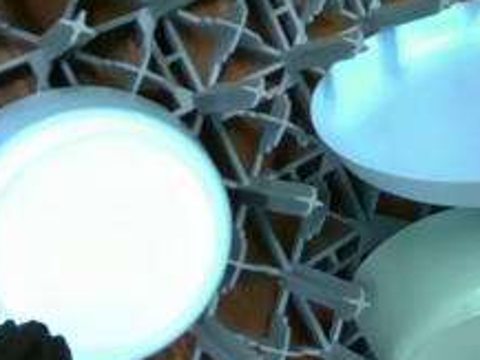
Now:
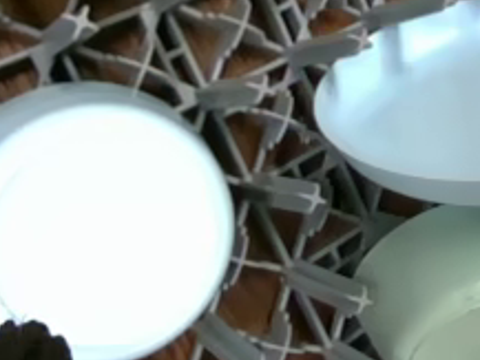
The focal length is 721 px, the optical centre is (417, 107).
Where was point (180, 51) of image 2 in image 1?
[177, 56]
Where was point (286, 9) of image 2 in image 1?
[283, 14]
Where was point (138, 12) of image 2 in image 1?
[135, 17]
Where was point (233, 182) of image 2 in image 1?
[231, 186]
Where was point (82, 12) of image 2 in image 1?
[80, 17]
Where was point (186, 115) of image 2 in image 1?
[184, 120]
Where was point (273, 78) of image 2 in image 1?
[270, 82]
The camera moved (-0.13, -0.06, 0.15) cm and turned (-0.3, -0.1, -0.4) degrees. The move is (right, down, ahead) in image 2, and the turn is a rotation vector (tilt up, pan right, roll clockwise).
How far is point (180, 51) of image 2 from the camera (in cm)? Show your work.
Match in image 1: (177, 56)
Lens distortion: small
Without the rotation = (177, 56) rotated by (0.3, 0.1, 0.4) degrees = (179, 51)
Disparity in x = 179 - 180 = -1 px, too small to triangulate
Depth ~ 36.3 cm
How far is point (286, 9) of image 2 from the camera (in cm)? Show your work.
Match in image 1: (283, 14)
Lens distortion: small
Without the rotation = (283, 14) rotated by (0.3, 0.1, 0.4) degrees = (285, 9)
Disparity in x = 285 - 286 = -1 px, too small to triangulate
Depth ~ 39.0 cm
